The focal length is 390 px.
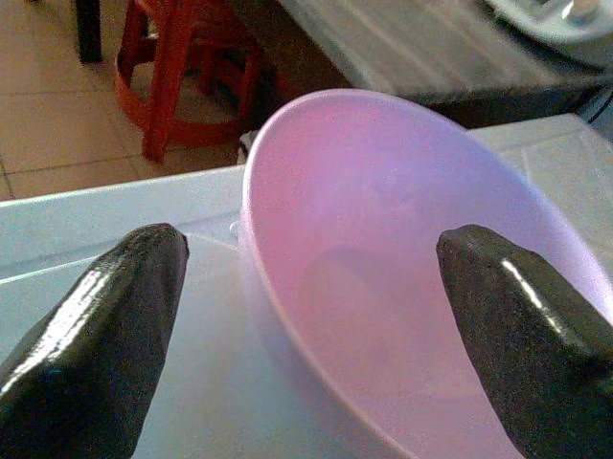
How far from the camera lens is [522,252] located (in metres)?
0.075

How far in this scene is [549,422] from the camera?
6.1 cm

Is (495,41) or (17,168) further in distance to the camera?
(17,168)

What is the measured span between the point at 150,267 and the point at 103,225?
0.082 metres

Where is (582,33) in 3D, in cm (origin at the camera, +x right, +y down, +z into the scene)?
(35.9, -24.5, 49.5)

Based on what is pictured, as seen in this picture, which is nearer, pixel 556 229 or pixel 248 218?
pixel 248 218

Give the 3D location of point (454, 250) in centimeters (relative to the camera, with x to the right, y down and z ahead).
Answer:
(3.5, 0.6, 9.0)

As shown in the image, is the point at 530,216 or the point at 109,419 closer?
the point at 109,419

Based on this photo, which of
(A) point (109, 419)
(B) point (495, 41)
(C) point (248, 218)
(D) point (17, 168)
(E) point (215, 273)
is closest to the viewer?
(A) point (109, 419)

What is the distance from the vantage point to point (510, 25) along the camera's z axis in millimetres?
505

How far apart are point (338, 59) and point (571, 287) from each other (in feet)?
0.983

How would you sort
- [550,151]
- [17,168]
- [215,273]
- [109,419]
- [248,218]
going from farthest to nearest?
[17,168], [550,151], [215,273], [248,218], [109,419]

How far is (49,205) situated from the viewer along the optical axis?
0.140m

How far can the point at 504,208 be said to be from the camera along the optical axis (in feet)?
0.553

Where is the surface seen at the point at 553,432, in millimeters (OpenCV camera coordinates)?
(39, 33, 61)

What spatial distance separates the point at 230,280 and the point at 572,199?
0.951ft

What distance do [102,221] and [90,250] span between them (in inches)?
0.52

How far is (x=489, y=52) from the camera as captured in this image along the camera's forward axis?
417 millimetres

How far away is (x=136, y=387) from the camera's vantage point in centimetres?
6.9

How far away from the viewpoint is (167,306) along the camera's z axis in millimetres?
84

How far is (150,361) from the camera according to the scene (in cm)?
7.5

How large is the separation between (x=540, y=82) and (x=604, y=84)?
0.562ft
